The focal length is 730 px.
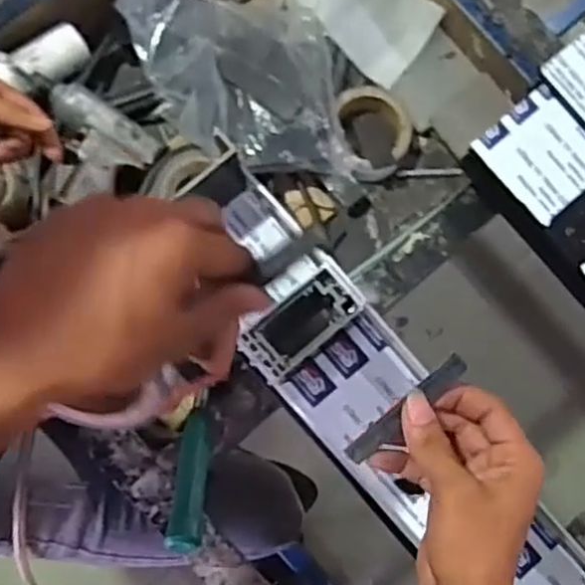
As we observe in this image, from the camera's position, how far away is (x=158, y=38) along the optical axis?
2.685ft

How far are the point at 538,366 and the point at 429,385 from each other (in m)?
1.115

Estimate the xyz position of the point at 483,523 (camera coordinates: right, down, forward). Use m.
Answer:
(0.106, 0.129, 0.383)

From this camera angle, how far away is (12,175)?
852 mm

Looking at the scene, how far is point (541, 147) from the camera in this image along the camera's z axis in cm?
72.2

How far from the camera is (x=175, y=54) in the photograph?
824 millimetres

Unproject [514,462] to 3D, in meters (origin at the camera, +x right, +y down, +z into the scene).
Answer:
(0.133, 0.101, 0.413)

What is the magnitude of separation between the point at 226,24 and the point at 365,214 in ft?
0.844

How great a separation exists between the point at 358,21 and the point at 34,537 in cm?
66.2

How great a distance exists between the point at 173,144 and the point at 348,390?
373mm

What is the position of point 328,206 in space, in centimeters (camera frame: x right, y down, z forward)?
(4.6, -9.3, 86.8)

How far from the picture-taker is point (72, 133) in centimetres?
83.6

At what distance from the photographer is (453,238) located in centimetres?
76.2

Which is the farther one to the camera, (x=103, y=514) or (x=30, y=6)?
(x=30, y=6)

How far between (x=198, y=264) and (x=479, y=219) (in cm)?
46.6

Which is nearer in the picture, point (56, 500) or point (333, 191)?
point (56, 500)

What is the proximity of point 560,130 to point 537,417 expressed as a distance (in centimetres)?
90.1

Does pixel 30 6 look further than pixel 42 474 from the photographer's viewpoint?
Yes

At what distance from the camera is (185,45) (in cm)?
82.5

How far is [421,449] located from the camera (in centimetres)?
41.9

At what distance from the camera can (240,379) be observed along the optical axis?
0.732 meters
